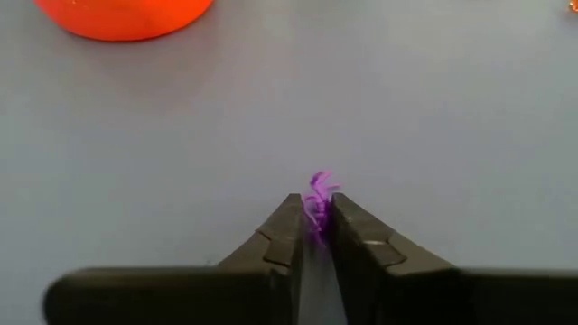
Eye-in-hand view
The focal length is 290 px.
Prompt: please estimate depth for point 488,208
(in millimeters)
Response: I'd say 108 mm.

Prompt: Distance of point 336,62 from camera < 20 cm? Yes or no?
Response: yes

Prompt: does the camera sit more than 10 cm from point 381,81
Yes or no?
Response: yes

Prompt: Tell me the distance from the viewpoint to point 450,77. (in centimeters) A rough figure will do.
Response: Roughly 15 cm.

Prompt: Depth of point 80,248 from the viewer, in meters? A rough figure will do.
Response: About 0.09 m from the camera.

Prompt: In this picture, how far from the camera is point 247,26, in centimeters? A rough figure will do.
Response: Estimated at 16 cm.

